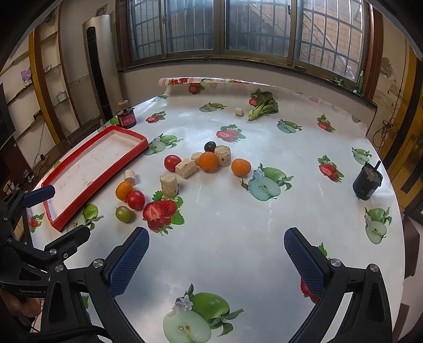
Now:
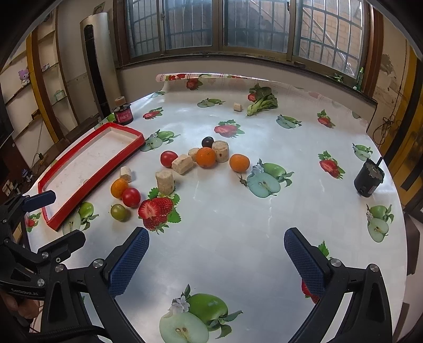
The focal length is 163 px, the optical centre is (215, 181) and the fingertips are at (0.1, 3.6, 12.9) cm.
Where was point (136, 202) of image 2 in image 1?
[140, 205]
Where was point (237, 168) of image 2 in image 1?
[238, 172]
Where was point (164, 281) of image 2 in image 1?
[168, 280]
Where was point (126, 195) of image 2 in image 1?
[131, 197]
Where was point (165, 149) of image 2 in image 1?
[169, 153]
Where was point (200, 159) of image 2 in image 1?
[203, 163]
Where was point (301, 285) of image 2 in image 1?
[300, 285]
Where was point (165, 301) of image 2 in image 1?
[169, 300]
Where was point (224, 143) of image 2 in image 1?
[226, 148]
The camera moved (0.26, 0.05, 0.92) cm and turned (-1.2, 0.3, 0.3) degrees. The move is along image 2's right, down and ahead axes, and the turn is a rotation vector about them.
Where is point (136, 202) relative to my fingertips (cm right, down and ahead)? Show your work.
In image 1: (140, 205)
Lens distortion: small
With the camera's turn undone = (140, 205) rotated by (1.2, -0.3, -0.3) degrees = (139, 202)
Disparity in x = 139 - 136 = 3 px, too small to triangulate
Estimated depth ≈ 23.4 cm
Right of the camera ≈ -12.5 cm
Down from the camera ≈ 3.3 cm
Offset = (right, down, depth) - fingertips = (-12.5, 3.3, 23.4) - (0.1, 3.6, 12.9) = (-12.6, -0.3, 10.5) cm
Between the fingers? no
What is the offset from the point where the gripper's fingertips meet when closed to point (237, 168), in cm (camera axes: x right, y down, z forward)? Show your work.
In image 1: (238, 172)
Lens distortion: small
With the camera's turn undone = (238, 172) rotated by (1.2, -0.3, -0.3) degrees = (237, 168)
Disparity in x = 237 - 237 = 0 px, too small to triangulate
Estimated depth ≈ 27.9 cm
Right of the camera = (x - centre x) * depth / focal length = (237 - 215) * 27.9 / 163 = 3.8 cm
Down from the camera = (y - centre y) * depth / focal length = (168 - 181) * 27.9 / 163 = -2.2 cm
Offset = (right, down, depth) - fingertips = (3.8, -2.2, 27.9) - (0.1, 3.6, 12.9) = (3.7, -5.8, 15.0) cm
Between the fingers? no
